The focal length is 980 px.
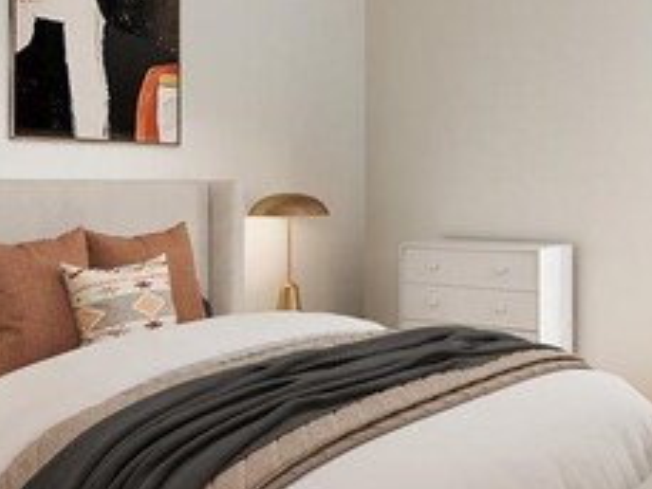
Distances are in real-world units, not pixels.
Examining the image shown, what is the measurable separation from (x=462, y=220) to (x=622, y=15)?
55.2 inches

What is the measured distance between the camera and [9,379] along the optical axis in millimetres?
2588

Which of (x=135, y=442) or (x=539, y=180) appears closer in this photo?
(x=135, y=442)

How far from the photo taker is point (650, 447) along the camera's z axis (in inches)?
106

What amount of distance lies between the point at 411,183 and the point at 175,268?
87.4 inches

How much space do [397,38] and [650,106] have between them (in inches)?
61.8

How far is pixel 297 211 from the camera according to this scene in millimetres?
4688

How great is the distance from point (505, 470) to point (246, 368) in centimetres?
79

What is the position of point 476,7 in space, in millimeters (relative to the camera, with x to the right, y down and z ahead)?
(844, -1330, 5355)

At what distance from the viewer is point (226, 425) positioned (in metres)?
2.11

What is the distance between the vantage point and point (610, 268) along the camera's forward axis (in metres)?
5.00

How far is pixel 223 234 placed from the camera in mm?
4500

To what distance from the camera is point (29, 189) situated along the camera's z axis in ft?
12.3

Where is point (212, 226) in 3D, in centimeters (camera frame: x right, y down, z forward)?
(-52, -9, 453)

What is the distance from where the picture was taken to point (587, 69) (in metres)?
5.00

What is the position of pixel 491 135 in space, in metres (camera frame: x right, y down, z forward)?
(0.92, -0.61, 5.35)

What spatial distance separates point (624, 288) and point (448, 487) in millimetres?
3287

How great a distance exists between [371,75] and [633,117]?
1628 millimetres

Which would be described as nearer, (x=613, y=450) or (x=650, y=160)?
(x=613, y=450)

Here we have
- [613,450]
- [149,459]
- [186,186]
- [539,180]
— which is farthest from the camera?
[539,180]

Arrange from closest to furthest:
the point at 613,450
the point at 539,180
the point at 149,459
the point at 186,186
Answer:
the point at 149,459 < the point at 613,450 < the point at 186,186 < the point at 539,180

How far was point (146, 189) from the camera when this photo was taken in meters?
4.19

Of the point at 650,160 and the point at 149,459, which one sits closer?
the point at 149,459
